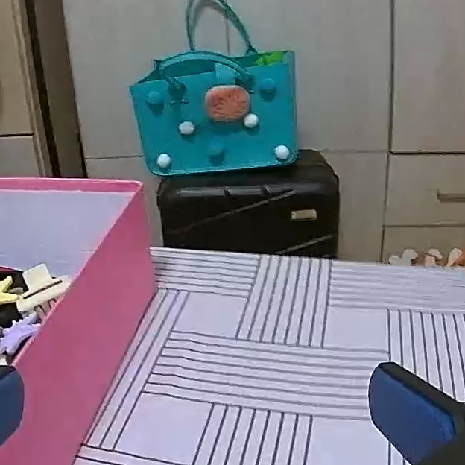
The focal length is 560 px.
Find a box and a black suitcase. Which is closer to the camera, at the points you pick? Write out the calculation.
Box: pixel (83, 326), depth ≈ 36.2 cm
Black suitcase: pixel (251, 203), depth ≈ 105.7 cm
Comparison: 36.2 < 105.7
Closer to the camera: box
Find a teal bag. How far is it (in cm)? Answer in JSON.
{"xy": [217, 117], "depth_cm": 100.7}
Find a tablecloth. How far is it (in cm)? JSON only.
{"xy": [314, 364], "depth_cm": 42.5}
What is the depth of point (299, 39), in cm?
110.8
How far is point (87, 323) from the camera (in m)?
0.369
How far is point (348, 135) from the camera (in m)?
1.198
